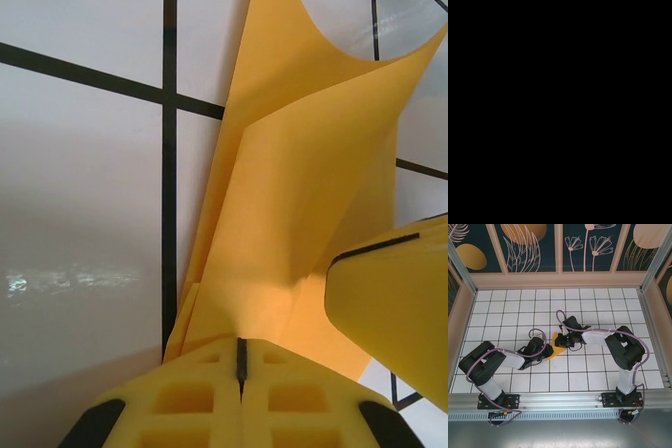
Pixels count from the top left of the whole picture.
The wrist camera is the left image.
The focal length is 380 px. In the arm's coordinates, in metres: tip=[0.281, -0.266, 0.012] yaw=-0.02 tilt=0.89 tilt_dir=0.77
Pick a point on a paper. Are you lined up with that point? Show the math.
Paper: pixel (295, 181)
Going straight down, the gripper lands at: (226, 354)
Offset right in the image ~ 0.022 m
Offset up in the image ~ 0.048 m
Image right, in the arm's axes = (cos(yaw), sin(yaw)) = (cos(-0.02), sin(-0.02)) = (1.000, -0.020)
Image up, in the arm's axes = (-sin(yaw), cos(yaw)) = (0.020, 1.000)
Move = offset right * image right + offset up * image up = 0.022 * (1.000, -0.020) + 0.048 * (0.020, 1.000) = (0.023, 0.048) m
Goal = tip + move = (0.281, -0.266) + (0.023, 0.048) = (0.304, -0.218) m
Length of the move = sqrt(0.023**2 + 0.048**2) = 0.053 m
Lined up (within 0.02 m)? 0.053 >= 0.02, so no
